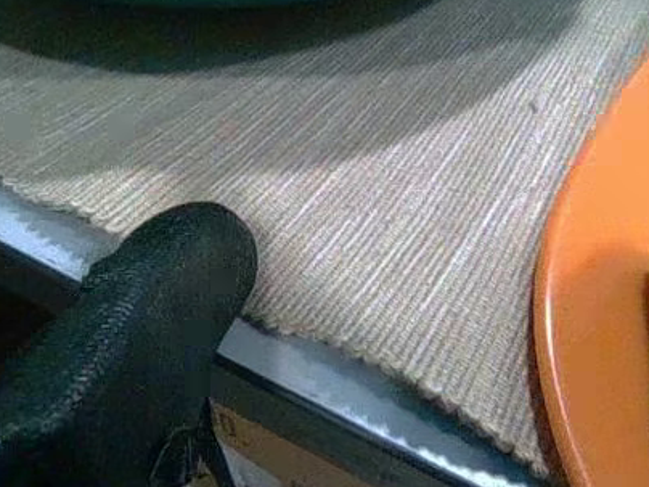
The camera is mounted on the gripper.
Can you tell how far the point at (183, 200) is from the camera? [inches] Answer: 4.6 inches.
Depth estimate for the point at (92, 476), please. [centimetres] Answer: Roughly 6.5 centimetres.
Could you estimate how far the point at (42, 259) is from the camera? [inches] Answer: It's about 4.3 inches away.
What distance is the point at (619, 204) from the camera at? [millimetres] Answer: 103 millimetres, roughly.
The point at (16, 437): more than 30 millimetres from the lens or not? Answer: Yes.
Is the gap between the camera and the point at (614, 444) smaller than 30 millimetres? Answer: No.
